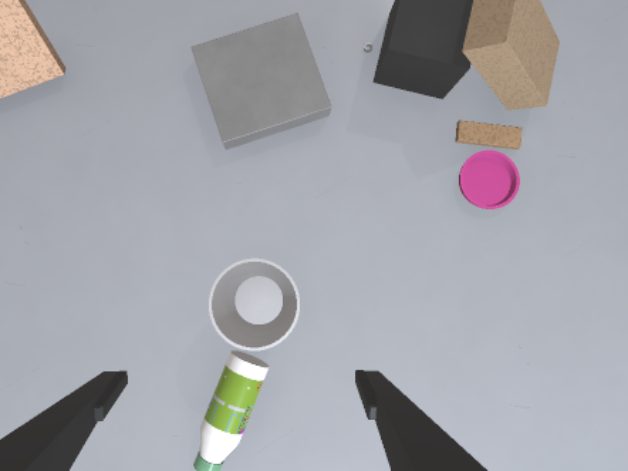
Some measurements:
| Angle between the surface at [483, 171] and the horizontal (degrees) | 0 |
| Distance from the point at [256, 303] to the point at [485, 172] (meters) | 0.318 |
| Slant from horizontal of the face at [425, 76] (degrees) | 90 |
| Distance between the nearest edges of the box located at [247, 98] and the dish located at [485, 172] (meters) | 0.171 |
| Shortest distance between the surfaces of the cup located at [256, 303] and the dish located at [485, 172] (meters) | 0.239 |
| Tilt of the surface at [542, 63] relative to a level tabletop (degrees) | 44 |
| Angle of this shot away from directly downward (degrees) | 7 |
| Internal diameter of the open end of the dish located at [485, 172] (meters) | 0.063 |
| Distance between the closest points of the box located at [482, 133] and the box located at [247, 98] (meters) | 0.157 |
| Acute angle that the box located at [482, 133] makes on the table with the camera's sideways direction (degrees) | 6 |
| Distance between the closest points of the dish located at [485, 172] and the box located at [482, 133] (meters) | 0.009 |
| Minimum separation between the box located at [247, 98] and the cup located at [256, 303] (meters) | 0.149 |
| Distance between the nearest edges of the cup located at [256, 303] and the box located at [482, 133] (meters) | 0.271 |
